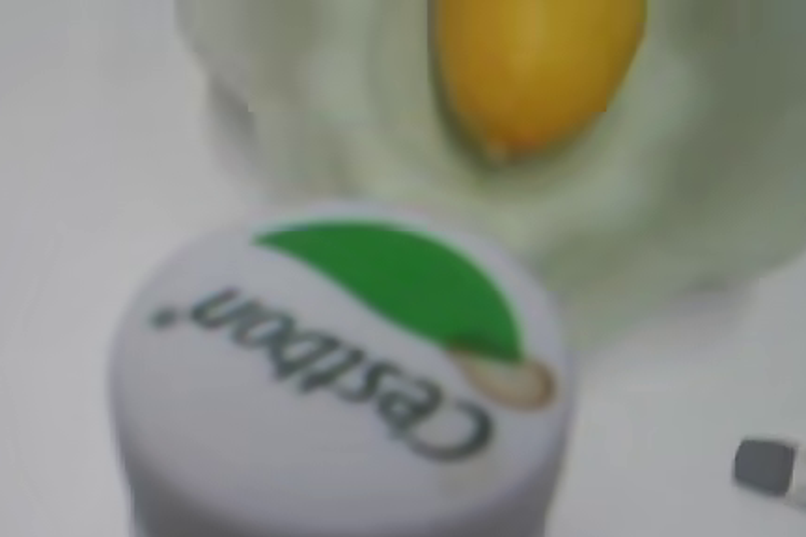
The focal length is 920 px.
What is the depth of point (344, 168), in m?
0.302
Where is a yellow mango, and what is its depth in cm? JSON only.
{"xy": [528, 62], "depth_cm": 27.0}
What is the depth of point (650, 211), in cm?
29.7
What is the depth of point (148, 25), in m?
0.315
